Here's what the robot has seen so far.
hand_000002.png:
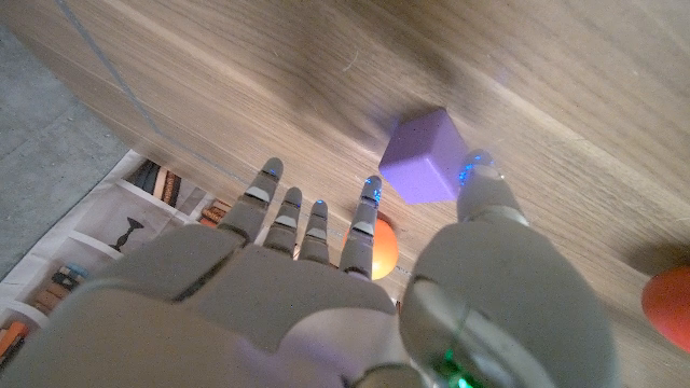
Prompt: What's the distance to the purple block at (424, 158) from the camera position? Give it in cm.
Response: Approx. 14 centimetres.

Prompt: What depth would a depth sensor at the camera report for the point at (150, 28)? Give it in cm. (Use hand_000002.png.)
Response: Approx. 22 centimetres.

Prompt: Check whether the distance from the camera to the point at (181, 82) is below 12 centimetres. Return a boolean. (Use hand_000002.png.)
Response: False

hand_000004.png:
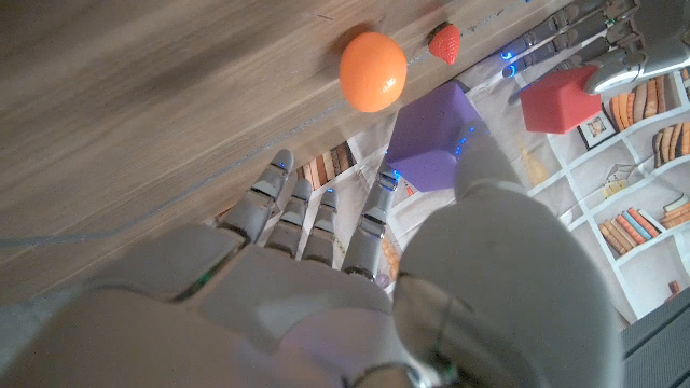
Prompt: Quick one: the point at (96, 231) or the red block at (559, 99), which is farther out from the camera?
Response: The point at (96, 231).

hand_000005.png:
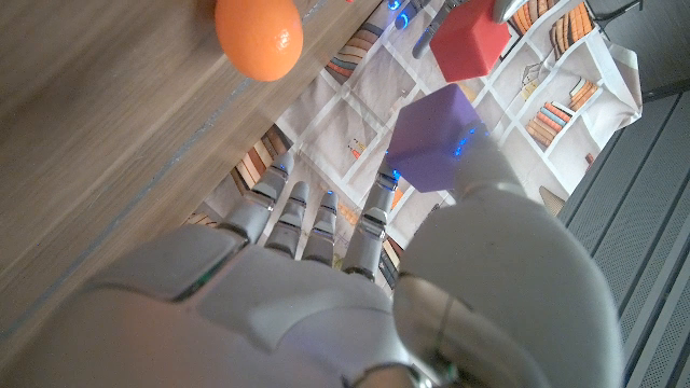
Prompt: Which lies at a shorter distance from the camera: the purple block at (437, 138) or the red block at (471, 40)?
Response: The purple block.

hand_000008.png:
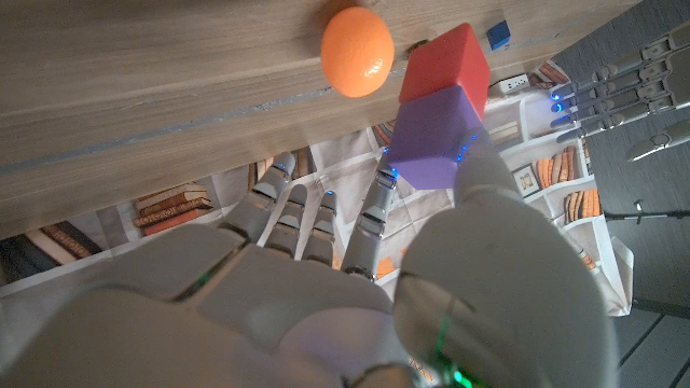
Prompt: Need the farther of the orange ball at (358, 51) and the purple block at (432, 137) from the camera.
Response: The orange ball.

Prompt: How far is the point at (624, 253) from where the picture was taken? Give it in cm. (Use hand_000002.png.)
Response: Approx. 19 centimetres.

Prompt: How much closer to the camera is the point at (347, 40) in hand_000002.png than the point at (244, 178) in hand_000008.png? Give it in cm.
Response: 42 centimetres.

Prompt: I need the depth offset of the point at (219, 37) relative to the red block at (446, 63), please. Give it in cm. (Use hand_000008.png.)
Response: Approx. 8 centimetres.

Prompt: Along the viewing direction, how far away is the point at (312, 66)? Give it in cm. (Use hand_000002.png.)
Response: Approx. 18 centimetres.

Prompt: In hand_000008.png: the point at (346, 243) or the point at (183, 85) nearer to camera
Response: The point at (183, 85).

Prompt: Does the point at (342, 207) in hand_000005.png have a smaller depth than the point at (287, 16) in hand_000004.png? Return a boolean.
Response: False

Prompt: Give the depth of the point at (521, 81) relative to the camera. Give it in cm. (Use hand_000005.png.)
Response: Approx. 74 centimetres.

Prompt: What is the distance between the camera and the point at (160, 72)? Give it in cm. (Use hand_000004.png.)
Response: Approx. 17 centimetres.

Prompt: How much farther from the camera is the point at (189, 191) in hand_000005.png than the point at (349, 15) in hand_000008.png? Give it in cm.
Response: 23 centimetres.

